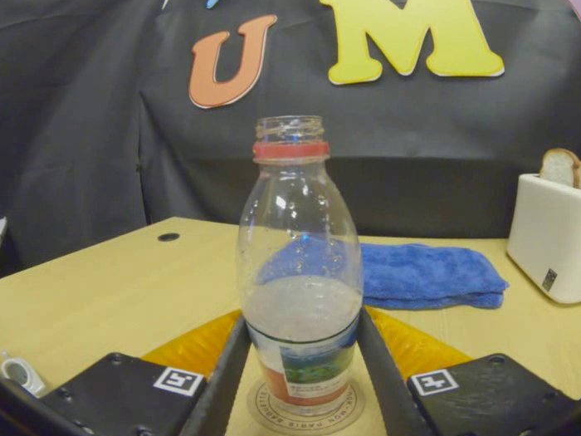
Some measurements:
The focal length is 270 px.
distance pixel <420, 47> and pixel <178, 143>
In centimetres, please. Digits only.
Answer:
77
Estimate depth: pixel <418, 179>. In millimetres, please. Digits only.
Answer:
513
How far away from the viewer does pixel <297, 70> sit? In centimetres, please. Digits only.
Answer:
58
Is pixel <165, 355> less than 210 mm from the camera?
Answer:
Yep
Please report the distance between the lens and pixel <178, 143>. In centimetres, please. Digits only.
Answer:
82
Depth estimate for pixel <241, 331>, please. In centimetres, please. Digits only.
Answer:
12
